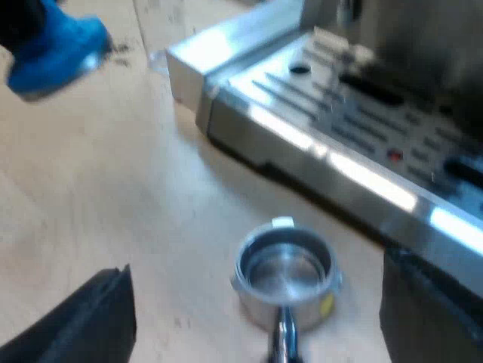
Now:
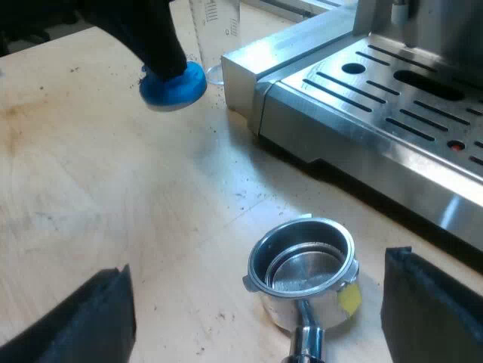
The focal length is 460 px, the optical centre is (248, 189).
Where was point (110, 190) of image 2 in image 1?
[56, 194]
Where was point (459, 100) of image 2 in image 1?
[398, 105]
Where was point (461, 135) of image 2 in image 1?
[400, 145]
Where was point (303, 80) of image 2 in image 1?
[251, 82]
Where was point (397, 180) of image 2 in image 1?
[341, 188]
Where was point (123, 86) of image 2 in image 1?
hidden
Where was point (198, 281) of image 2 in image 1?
[154, 291]
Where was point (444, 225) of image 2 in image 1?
[384, 231]
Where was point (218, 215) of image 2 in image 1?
[170, 220]
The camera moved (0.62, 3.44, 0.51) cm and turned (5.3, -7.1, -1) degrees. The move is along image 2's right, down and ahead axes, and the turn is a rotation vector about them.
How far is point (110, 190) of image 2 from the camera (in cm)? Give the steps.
Match in image 1: (56, 194)
Lens distortion: small
Without the rotation = (56, 194) rotated by (-5.3, 7.1, 1) degrees = (119, 233)
Parallax in y = 233 - 190 = 43 px
Pixels from centre = 233 - 189 = 44 px
Depth = (focal length × move down - pixels from centre × move ahead) / parallax = (460 × 3.44 - 44 × 0.51) / 43 = (1582.4 - 22.44) / 43 = 1559.96 / 43 = 36.3 cm
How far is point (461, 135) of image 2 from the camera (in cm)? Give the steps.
Match in image 1: (400, 145)
Lens distortion: small
Without the rotation = (400, 145) rotated by (-5.3, 7.1, 1) degrees = (466, 190)
Parallax in y = 190 - 135 = 55 px
Pixels from centre = 190 - 189 = 1 px
Depth = (focal length × move down - pixels from centre × move ahead) / parallax = (460 × 3.44 - 1 × 0.51) / 55 = (1582.4 - 0.51) / 55 = 1581.89 / 55 = 28.8 cm
